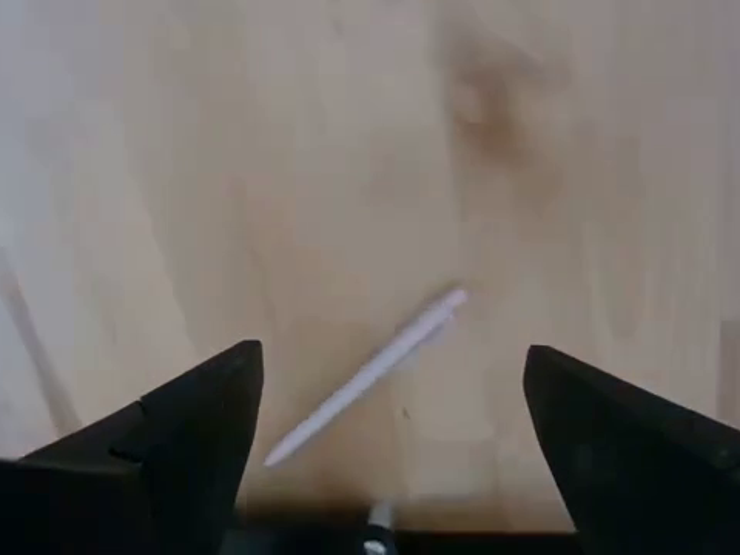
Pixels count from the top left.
fingertip move to the pale pencil: left: 1mm, then down: 67mm, then forward: 111mm
